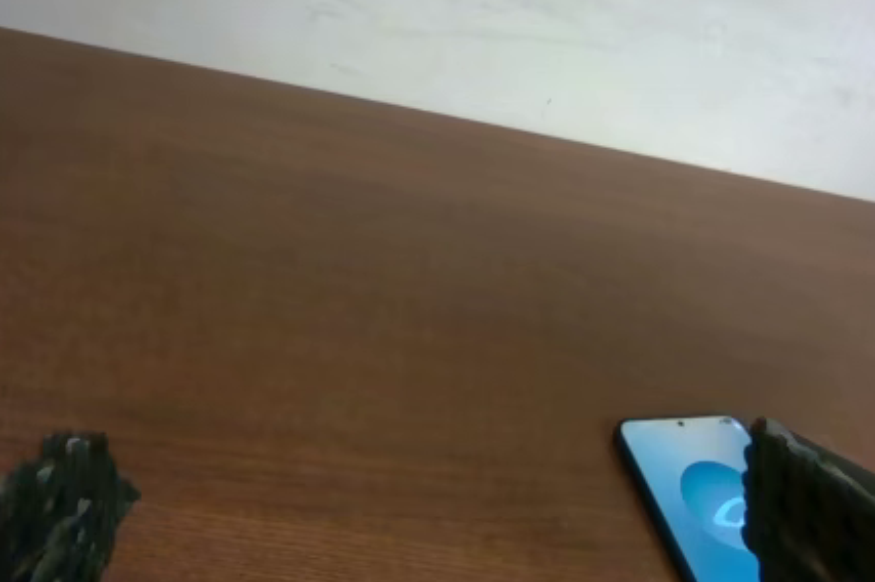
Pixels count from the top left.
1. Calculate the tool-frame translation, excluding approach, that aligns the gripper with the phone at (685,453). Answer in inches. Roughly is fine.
right by 5 inches, down by 7 inches
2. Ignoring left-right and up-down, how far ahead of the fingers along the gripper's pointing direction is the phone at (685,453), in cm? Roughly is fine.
17 centimetres
